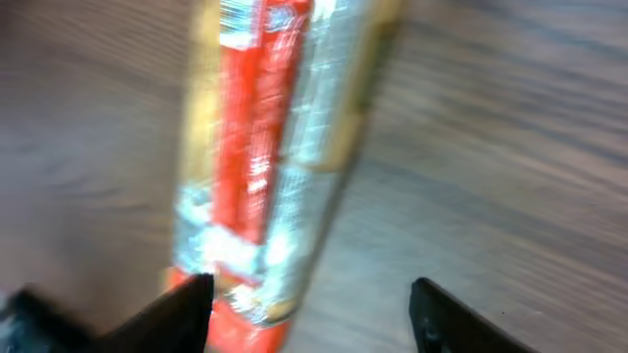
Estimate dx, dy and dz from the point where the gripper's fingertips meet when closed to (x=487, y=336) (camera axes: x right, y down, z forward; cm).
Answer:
(3.3, -0.4, -3.6)

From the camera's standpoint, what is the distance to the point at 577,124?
0.115 m

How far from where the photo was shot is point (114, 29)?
0.602 ft

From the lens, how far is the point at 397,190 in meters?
0.150

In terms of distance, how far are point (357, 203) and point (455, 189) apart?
0.046m

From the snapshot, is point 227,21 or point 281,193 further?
point 281,193

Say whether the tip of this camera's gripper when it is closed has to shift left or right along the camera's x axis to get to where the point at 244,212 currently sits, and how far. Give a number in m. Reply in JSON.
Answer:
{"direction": "left", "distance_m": 0.028}

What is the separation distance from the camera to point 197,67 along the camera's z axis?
16.9cm

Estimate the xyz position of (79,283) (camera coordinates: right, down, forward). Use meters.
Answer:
(-0.225, 0.106, 0.306)

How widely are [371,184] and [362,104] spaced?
0.149 feet

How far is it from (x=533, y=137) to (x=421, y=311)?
0.281 feet

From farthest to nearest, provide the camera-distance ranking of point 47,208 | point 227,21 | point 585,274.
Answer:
point 47,208 → point 585,274 → point 227,21

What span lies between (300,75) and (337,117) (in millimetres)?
20

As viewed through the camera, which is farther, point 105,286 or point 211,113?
point 105,286

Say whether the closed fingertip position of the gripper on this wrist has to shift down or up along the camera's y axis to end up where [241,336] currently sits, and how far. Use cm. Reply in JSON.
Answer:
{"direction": "down", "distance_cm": 5.8}

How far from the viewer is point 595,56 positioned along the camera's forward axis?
0.107 m

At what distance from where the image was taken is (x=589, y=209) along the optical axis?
0.401 ft

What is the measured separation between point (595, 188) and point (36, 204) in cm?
39.5

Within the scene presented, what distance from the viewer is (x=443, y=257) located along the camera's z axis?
15.2cm

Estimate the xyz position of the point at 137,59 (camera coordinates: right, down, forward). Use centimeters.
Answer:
(-10.1, -6.8, 18.4)

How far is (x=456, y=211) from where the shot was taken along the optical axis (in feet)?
0.467

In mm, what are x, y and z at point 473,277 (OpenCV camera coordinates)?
(77, 48, 150)

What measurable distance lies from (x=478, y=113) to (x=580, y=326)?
10.5 centimetres

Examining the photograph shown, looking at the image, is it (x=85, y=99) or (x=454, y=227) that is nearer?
(x=454, y=227)

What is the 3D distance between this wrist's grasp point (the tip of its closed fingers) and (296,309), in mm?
119

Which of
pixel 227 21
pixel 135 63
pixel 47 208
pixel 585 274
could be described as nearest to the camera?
pixel 227 21

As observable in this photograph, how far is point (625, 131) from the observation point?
0.110 meters
